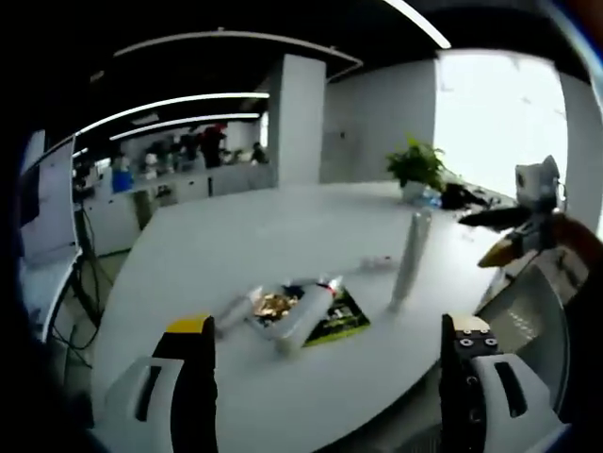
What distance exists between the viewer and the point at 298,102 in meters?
2.382

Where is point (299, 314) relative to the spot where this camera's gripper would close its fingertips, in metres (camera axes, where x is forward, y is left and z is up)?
(0.140, 0.029, -0.066)

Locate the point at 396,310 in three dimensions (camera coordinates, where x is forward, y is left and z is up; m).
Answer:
(0.325, -0.134, -0.140)

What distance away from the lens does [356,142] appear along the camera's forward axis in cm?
288.6

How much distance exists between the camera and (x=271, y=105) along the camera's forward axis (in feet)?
8.252

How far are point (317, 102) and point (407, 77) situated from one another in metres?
1.359

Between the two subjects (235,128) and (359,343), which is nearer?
(359,343)

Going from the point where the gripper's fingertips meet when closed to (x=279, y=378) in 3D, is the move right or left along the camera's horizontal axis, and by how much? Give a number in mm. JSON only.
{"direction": "left", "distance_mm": 52}

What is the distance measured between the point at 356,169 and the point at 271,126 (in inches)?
58.22

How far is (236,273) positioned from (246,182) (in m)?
0.954

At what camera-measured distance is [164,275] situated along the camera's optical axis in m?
0.360

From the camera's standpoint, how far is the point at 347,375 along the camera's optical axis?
211mm

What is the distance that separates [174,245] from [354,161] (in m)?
2.957

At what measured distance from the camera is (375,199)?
1.066m

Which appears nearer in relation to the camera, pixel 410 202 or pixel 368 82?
pixel 410 202

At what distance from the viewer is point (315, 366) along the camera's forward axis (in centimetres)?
22.3

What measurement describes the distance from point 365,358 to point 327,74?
3906mm

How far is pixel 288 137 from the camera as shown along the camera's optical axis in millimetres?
2567

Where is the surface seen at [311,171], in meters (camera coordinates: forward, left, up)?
(2.989, 0.160, 0.935)

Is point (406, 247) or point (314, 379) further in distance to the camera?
point (406, 247)

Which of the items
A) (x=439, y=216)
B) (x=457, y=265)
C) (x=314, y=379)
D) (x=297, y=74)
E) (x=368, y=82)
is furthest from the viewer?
(x=368, y=82)

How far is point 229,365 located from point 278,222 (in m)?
0.529

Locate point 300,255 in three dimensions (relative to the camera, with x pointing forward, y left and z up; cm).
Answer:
(49.3, 5.4, -5.7)

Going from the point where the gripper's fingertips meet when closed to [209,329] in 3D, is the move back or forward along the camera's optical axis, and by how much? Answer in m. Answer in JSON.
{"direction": "back", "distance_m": 0.039}

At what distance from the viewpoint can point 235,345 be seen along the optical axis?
0.240 m

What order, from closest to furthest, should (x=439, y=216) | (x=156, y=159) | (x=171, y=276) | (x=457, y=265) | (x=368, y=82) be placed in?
1. (x=171, y=276)
2. (x=457, y=265)
3. (x=439, y=216)
4. (x=368, y=82)
5. (x=156, y=159)

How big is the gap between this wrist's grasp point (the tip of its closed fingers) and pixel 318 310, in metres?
0.177
